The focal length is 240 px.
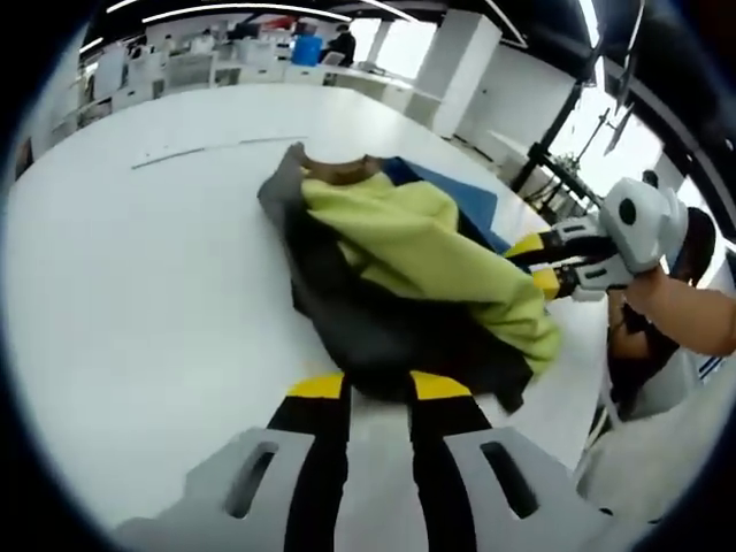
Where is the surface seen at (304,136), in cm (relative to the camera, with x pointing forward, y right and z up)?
(34.3, -12.0, 22.0)

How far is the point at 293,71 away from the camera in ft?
5.00

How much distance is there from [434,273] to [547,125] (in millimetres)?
4791

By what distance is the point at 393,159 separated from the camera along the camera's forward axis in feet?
1.00

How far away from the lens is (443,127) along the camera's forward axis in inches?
144.55

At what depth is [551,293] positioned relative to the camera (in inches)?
6.71

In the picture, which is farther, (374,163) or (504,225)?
(504,225)

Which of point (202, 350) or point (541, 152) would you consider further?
point (541, 152)

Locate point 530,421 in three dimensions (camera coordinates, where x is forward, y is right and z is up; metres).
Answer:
(0.150, 0.131, -0.129)

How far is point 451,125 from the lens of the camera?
374.4 centimetres

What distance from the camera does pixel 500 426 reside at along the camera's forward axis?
14.1 cm

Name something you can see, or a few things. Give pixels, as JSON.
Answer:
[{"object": "white table", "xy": [138, 289]}]

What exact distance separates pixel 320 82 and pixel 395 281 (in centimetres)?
245.0

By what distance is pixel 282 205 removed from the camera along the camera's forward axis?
0.16 meters

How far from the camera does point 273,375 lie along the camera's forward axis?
0.12 m

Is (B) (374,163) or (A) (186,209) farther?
(B) (374,163)

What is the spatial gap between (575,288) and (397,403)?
0.579 ft

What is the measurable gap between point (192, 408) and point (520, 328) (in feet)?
0.75
